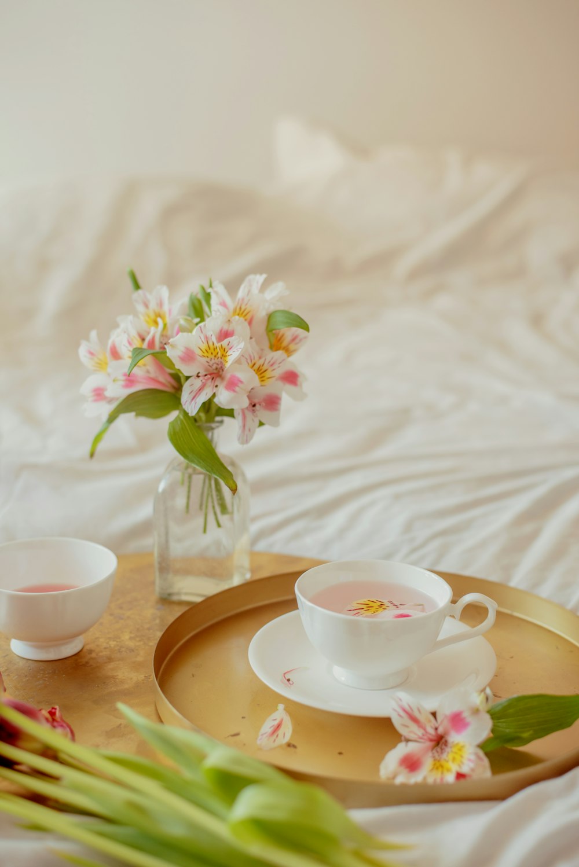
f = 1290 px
Would the flower bouquet go between two walls 9 in apart?
Yep.
I'm about to grab the clear glass bottle vase at (200,530). How wide is it in inches?
2.9
Which one is physically bigger: the white saucer, or the flower bouquet?
flower bouquet
Can you estimate how long the white teacup at (378,636) is in inches?
4.7
Longest visible extent of the clear glass bottle vase at (200,530) in inches?
5.5
Say the depth of the flower bouquet. Use inches.
35.6
